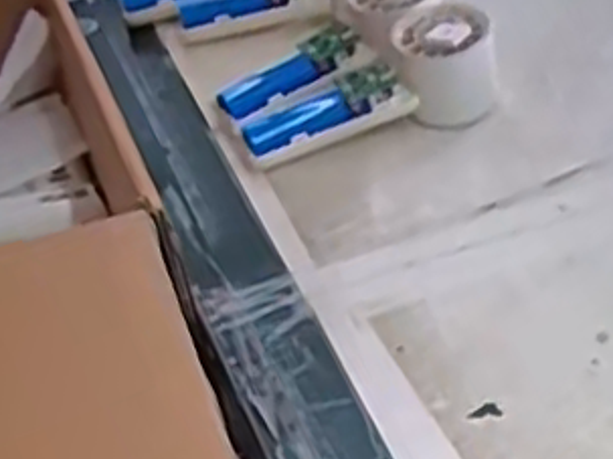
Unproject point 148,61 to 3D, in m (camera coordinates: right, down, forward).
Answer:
(-0.101, -0.108, 0.764)

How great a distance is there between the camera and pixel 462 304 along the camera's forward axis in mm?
554

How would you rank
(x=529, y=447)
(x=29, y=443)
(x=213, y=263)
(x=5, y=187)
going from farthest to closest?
(x=5, y=187) → (x=213, y=263) → (x=29, y=443) → (x=529, y=447)

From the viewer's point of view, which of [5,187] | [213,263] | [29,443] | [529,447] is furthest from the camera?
[5,187]

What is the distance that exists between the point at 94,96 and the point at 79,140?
0.03m

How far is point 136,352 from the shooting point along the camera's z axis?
54.5cm

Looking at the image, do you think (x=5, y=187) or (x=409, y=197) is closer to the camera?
(x=409, y=197)

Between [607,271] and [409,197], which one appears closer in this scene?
[607,271]

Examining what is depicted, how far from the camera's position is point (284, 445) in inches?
19.67

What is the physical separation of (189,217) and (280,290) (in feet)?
0.29

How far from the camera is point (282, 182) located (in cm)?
65.0

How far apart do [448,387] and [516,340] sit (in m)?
0.04

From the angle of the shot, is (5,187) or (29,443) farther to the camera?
(5,187)

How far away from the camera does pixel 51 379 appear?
1.768 feet

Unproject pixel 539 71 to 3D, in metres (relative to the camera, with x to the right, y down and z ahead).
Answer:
(0.145, -0.099, 0.717)

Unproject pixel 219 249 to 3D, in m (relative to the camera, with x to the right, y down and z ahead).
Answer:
(-0.046, 0.011, 0.626)

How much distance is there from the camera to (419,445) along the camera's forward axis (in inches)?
19.36

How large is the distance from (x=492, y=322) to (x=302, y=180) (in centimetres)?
16.0

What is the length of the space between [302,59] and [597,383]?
290mm

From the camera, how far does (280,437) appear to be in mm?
503

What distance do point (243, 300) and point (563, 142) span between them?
20.5 cm

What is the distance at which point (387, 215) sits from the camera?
61.7 cm

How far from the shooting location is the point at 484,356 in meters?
0.52
